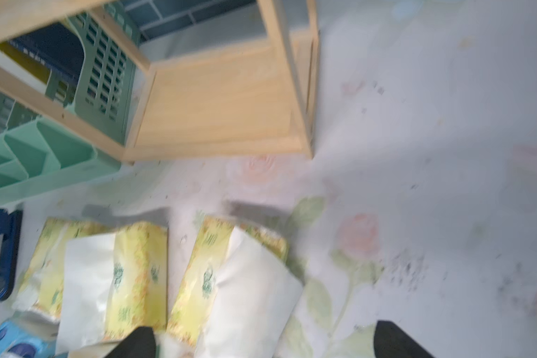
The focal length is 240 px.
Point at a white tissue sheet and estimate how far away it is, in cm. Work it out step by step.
Position in the image: (258, 294)
Edge pixels: (213, 303), (282, 330)
Span in pixels = sqrt((282 - 213)^2 + (330 - 303)^2) = 74 px
Real span ≈ 7.2 cm
Depth = focal length * real span / span in pixels = 240 * 7.2 / 74 = 23.4 cm
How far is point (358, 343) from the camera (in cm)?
22.7
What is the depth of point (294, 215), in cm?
28.6
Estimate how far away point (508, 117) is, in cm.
24.4
